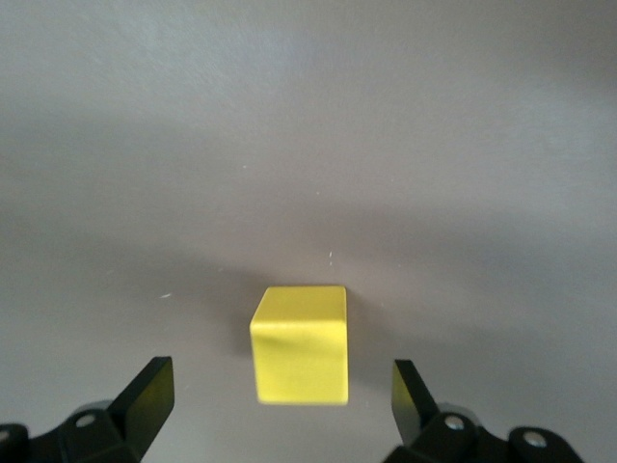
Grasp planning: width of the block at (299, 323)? Approx. 1.9 in.
